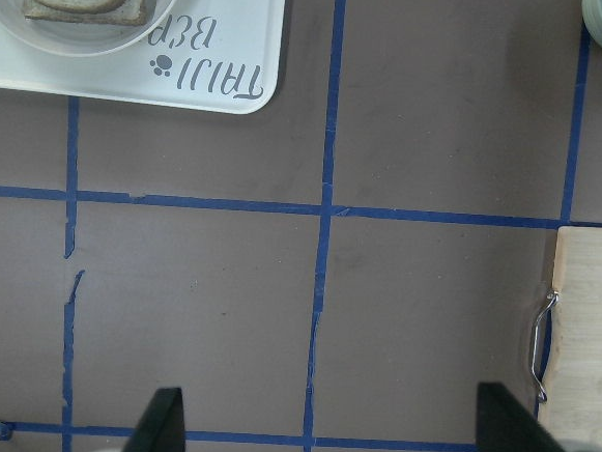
I want to know how far the surface at x=285, y=411 is from the camera. Answer in a sentence.
Answer: The estimated depth of the surface at x=285, y=411 from the camera is 0.493 meters.
How far does the camera sit from the surface at x=392, y=193? Answer in a sentence.
Answer: The surface at x=392, y=193 has a depth from the camera of 0.472 meters.
Let me know the depth of the surface at x=400, y=74. Answer in a sentence.
Answer: The photo places the surface at x=400, y=74 at a depth of 0.458 meters.
What's the z-distance of the surface at x=448, y=38 from the camera? Answer in a sentence.
Answer: The depth of the surface at x=448, y=38 is 0.456 meters.
Give me the depth of the surface at x=421, y=68. Answer in a sentence.
Answer: The z-distance from the camera to the surface at x=421, y=68 is 0.459 meters.
Estimate the distance that separates the surface at x=191, y=368 and the surface at x=285, y=411. Answer in a sentence.
Answer: The Euclidean distance from the surface at x=191, y=368 to the surface at x=285, y=411 measures 0.105 meters.
I'm wondering how far the surface at x=392, y=193 is from the surface at x=400, y=74. Answer in a sentence.
Answer: Taking depth into account, the surface at x=400, y=74 and the surface at x=392, y=193 are 0.113 meters apart.
